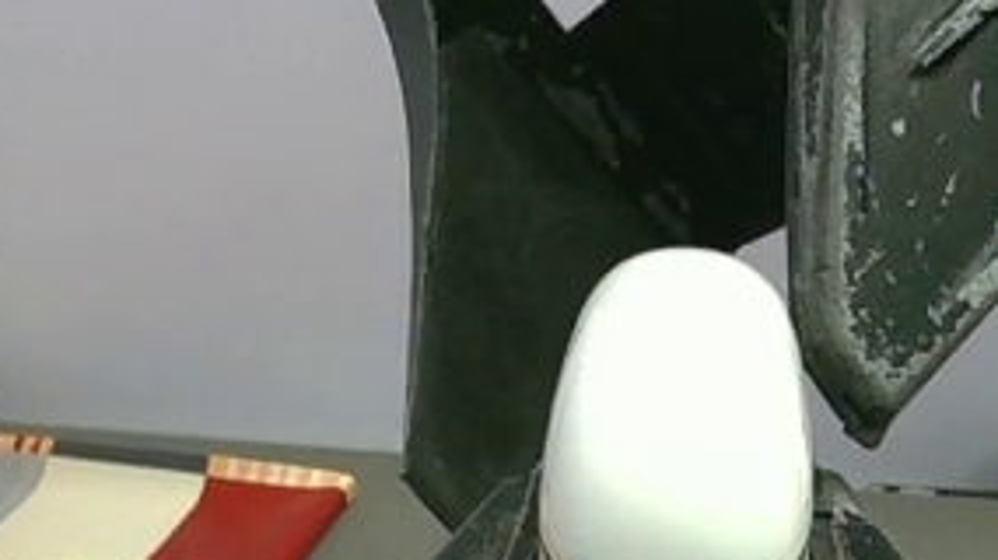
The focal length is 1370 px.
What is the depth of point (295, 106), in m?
0.806
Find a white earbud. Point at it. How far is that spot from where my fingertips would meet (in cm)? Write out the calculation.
Where the fingertips would meet: at (674, 507), depth ~ 14.9 cm
White earbud: at (674, 484), depth ~ 10.4 cm
Ahead = object depth - fingertip depth = 10.4 - 14.9 = -4.5 cm
Right of the fingertips ~ 0.0 cm
Down from the fingertips ~ -0.7 cm
Distance = sqrt(ahead**2 + right**2 + down**2) = sqrt((-4.5)**2 + 0.0**2 + (-0.7)**2) = 4.6 cm
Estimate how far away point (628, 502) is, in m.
0.104
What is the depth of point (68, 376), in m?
0.920
